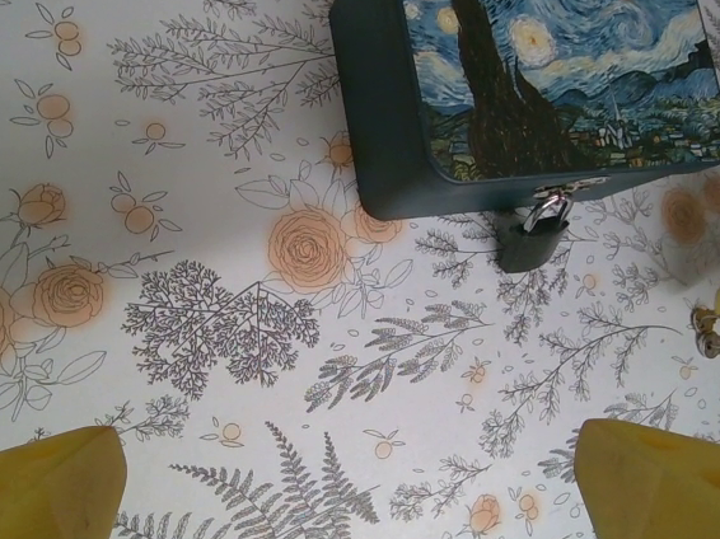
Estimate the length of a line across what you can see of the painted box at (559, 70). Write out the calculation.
True span ≈ 18.2 cm
Edge pixels: (344, 91), (710, 56)
Span in pixels = √((710 − 344)² + (91 − 56)²) = 368 px
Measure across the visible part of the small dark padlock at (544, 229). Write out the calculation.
True span ≈ 4.7 cm
Edge pixels: (501, 268), (571, 207)
Span in pixels = √((571 − 501)² + (268 − 207)²) = 93 px
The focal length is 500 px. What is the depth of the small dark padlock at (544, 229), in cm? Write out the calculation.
Depth = focal length × true span / span in pixels = 500 × 4.7 / 93 = 25.3 cm
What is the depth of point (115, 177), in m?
0.219
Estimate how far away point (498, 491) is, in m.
0.254
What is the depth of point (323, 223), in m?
0.246
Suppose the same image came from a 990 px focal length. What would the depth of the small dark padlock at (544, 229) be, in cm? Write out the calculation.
Depth = focal length × true span / span in pixels = 990 × 4.7 / 93 = 50.0 cm
